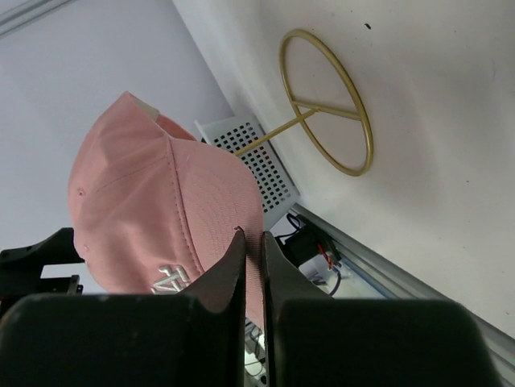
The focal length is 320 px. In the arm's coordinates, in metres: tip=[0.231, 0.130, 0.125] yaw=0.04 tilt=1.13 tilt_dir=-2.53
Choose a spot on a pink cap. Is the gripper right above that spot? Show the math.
Pink cap: pixel (159, 199)
Where the gripper would land: (456, 112)
Gap right in the picture ≈ -0.047 m
Gap up in the picture ≈ -0.045 m
Picture right, in the arm's axes = (cos(yaw), sin(yaw)) = (cos(0.04), sin(0.04)) = (0.999, 0.040)
Picture up, in the arm's axes = (-sin(yaw), cos(yaw)) = (-0.040, 0.999)
Move = gap right × picture right + gap up × picture up = -0.047 × (0.999, 0.040) + (-0.045) × (-0.040, 0.999) = (-0.045, -0.047) m
Goal = tip + move = (0.231, 0.130) + (-0.045, -0.047) = (0.186, 0.083) m
Length of the move = √((-0.045)² + (-0.047)²) = 0.065 m
Lined up (within 0.02 m)? 0.065 ≥ 0.02, so no
